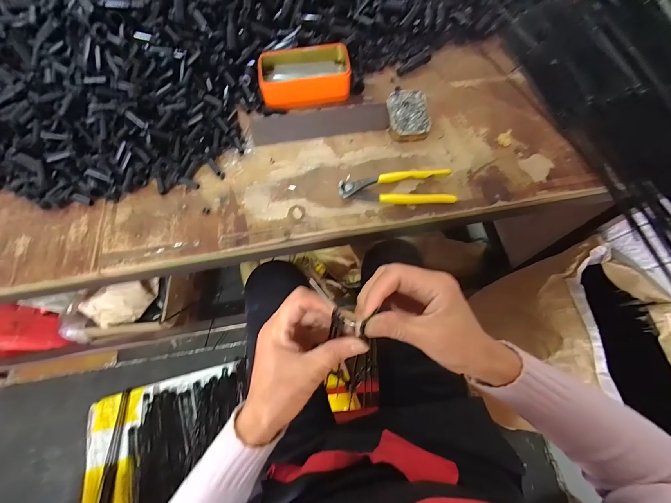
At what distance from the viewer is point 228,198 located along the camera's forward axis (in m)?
0.454

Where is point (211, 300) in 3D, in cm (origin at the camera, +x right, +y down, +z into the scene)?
(-46.2, 18.2, 113.8)

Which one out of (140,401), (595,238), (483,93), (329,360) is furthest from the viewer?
(140,401)

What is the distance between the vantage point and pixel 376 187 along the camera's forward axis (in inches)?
17.75

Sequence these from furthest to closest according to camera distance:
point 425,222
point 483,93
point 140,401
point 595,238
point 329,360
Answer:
point 140,401, point 595,238, point 483,93, point 425,222, point 329,360

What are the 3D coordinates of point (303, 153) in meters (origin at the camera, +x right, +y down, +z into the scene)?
(-0.050, -0.154, 0.477)

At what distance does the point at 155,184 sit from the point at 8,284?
0.744 feet

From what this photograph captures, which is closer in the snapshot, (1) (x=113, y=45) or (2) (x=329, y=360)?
(2) (x=329, y=360)

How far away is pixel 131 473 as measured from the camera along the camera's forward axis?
928 millimetres

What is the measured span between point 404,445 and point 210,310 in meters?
0.912

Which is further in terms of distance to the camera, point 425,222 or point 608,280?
point 608,280

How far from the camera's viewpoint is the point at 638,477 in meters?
0.273

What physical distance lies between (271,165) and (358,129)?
15.3 cm

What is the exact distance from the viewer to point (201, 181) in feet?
1.513

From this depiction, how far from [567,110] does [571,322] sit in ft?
1.129

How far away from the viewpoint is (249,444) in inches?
10.16

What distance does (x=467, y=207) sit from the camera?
43.1 cm

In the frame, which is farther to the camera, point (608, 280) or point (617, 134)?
point (608, 280)

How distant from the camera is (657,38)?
1.492ft

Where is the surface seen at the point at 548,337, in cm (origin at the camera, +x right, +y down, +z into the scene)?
(38.0, 15.4, 54.2)

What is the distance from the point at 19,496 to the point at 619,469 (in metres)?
1.499

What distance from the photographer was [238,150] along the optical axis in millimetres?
480

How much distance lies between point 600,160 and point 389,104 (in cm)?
31.8
